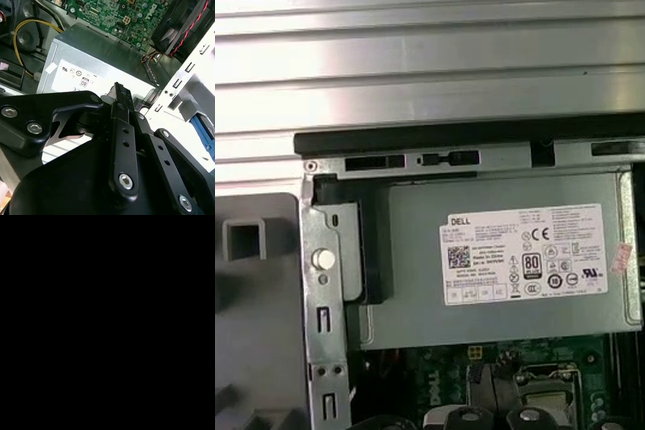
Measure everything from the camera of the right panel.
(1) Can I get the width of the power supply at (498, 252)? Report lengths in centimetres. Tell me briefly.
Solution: The power supply at (498, 252) is roughly 7.9 centimetres across.
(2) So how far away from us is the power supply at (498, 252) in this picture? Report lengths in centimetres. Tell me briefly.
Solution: Relative to the camera, the power supply at (498, 252) sits at a depth of 22.3 centimetres.
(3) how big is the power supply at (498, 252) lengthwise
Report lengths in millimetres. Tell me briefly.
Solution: A ruler laid along the power supply at (498, 252) would read about 125 millimetres.
